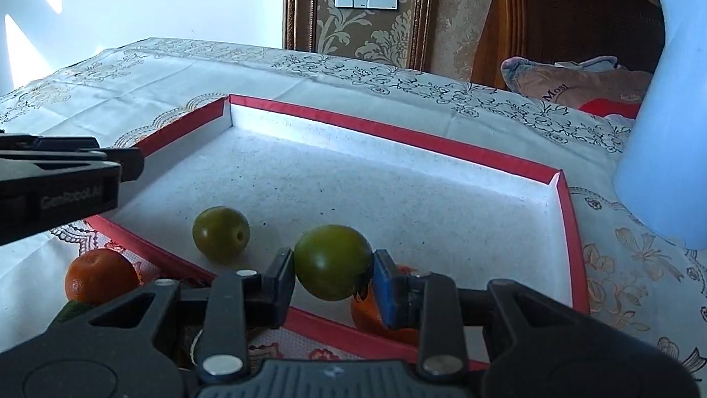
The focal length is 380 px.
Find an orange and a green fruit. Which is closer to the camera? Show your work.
Orange: at (369, 318), depth: about 16.6 cm
Green fruit: at (332, 268), depth: about 13.1 cm
Comparison: 13.1 < 16.6
Closer to the camera: green fruit
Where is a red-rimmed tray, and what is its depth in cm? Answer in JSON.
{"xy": [394, 137], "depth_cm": 31.6}
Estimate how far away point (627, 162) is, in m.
0.298
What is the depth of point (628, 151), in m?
0.302
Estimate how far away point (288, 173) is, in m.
0.308
